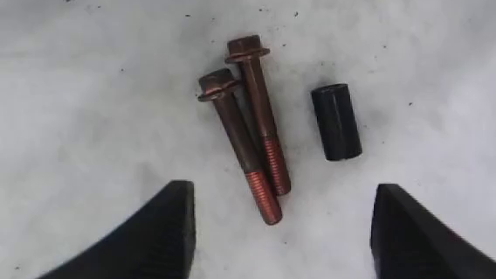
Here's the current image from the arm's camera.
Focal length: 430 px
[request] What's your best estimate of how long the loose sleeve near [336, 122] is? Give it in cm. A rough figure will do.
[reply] About 3 centimeters.
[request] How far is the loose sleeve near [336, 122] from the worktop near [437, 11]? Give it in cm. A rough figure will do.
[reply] It's about 8 centimeters.
